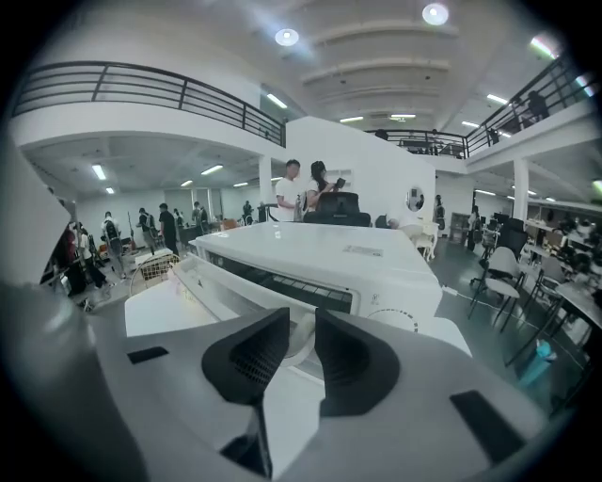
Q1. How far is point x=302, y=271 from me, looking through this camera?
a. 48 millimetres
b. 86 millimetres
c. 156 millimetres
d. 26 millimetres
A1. c.

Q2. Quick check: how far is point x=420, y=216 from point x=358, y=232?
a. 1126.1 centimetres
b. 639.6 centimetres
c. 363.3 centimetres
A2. c.

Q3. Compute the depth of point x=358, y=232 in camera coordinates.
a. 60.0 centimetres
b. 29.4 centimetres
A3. b.

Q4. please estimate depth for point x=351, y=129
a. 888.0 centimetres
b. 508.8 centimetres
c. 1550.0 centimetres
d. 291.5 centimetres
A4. d.

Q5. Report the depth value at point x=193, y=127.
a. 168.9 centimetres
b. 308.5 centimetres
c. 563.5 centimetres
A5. a.

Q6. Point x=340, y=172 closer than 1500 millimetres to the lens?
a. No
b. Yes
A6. a.

